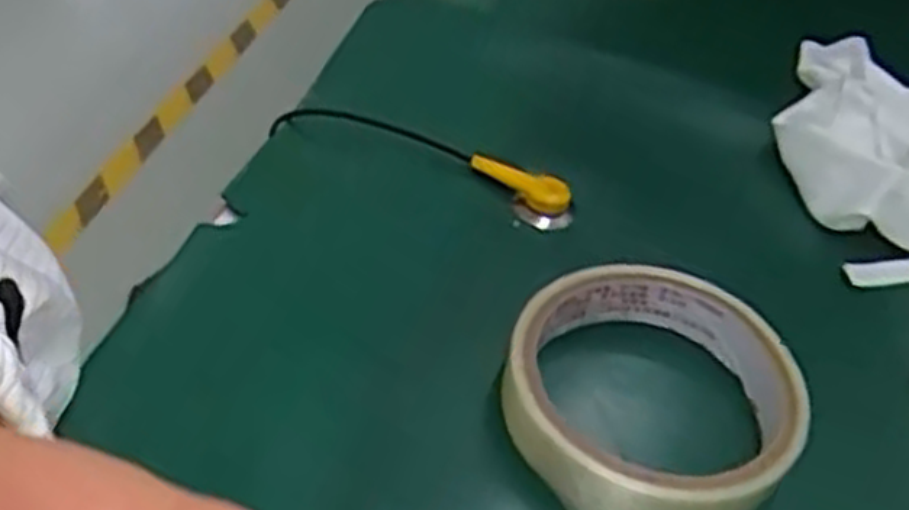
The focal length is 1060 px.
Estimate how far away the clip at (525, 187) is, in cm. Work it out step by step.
Endpoints: (280, 114), (571, 216)
True size ≈ 12.2 cm
Size in pixels = √((571 - 280)² + (216 - 114)²) = 308 px
Distance from the camera = focal length × true size / size in pixels = 1060 × 12.2 / 308 = 42.0 cm
